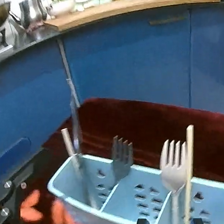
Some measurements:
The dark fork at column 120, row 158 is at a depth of 9.0 inches.
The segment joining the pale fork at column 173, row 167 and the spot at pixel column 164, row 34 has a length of 25.9 inches.
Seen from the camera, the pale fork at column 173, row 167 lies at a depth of 7.9 inches.
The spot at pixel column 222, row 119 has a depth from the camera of 16.7 inches.
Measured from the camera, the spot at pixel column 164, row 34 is 29.8 inches away.
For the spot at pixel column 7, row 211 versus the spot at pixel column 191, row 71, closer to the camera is the spot at pixel column 7, row 211.
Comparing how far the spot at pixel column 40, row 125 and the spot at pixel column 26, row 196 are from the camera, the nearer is the spot at pixel column 26, row 196.
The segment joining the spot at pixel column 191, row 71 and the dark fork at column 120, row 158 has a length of 29.9 inches.
